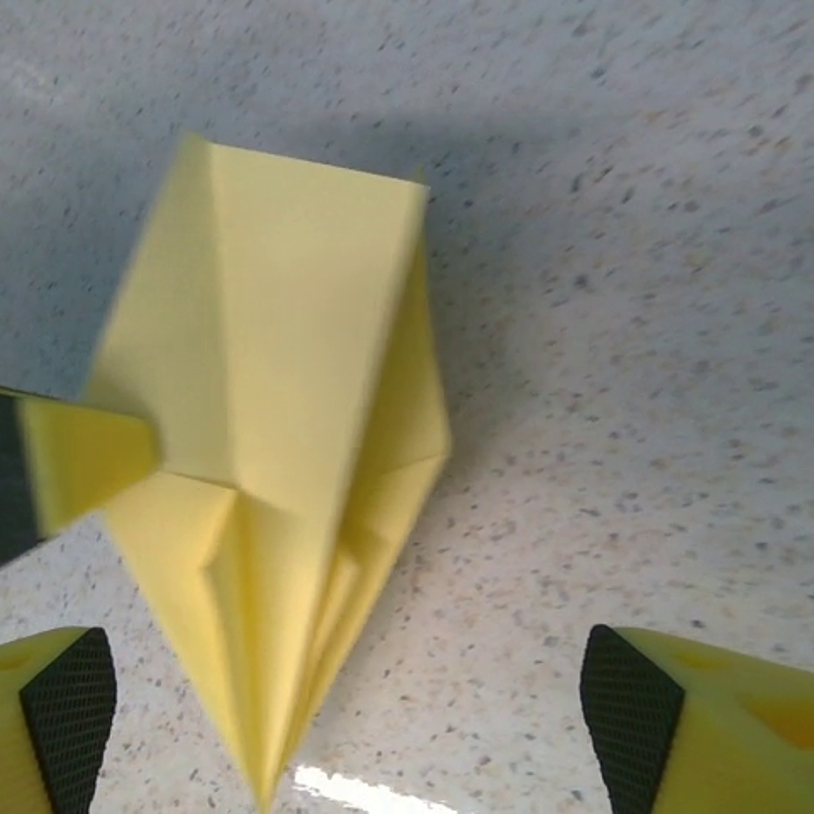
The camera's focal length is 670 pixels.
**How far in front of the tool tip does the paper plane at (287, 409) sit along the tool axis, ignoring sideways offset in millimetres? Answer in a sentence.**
To be level with the paper plane at (287, 409), the gripper must still advance 92 mm.

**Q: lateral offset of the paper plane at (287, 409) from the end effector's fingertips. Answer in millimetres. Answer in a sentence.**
Taken left-right from the claw, the paper plane at (287, 409) is located 15 mm left.

